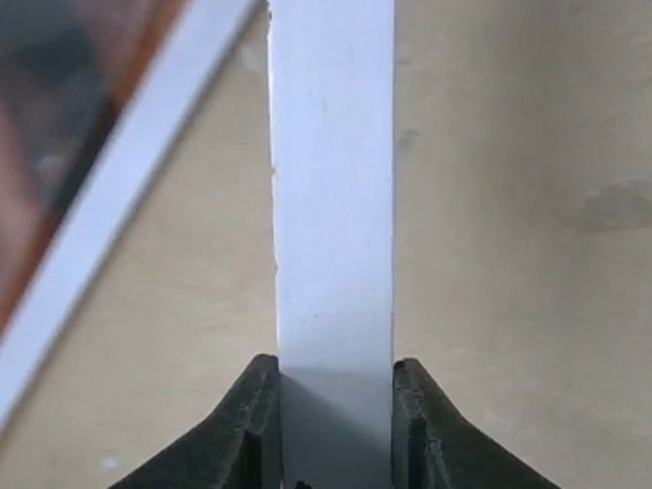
[request] is the camera less than 2 inches away from the spot at [277, 130]
Yes or no?
[reply] no
[request] between the spot at [55, 165] and the spot at [491, 184] which is further from camera
Answer in a sentence.
[reply] That's the spot at [55, 165].
[request] distance the spot at [55, 165] and the spot at [128, 44]
Answer in a sentence.
[reply] It comes to 1.9 inches.
[request] From the camera, how far is the spot at [79, 21]? Tell me briefly.
[reply] Maybe 9.4 inches.
